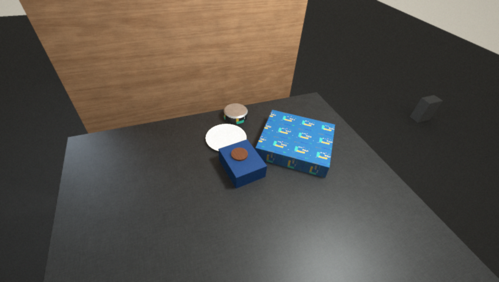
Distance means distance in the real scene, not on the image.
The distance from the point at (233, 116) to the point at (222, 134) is 3.0 inches.
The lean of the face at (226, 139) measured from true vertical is 90 degrees.
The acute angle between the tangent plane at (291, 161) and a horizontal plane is 90 degrees.
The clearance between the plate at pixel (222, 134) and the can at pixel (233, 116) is 0.4 inches.
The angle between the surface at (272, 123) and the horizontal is 0 degrees.
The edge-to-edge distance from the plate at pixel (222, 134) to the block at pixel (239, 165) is 0.3 inches.
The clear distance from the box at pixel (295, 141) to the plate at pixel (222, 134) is 1.8 inches.
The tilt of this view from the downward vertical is 46 degrees.
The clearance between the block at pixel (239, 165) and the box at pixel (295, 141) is 0.2 inches.
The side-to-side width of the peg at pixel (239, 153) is 1.9 inches.
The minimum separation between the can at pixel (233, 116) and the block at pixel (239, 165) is 4.9 inches.
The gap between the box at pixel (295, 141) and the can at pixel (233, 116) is 3.2 inches.
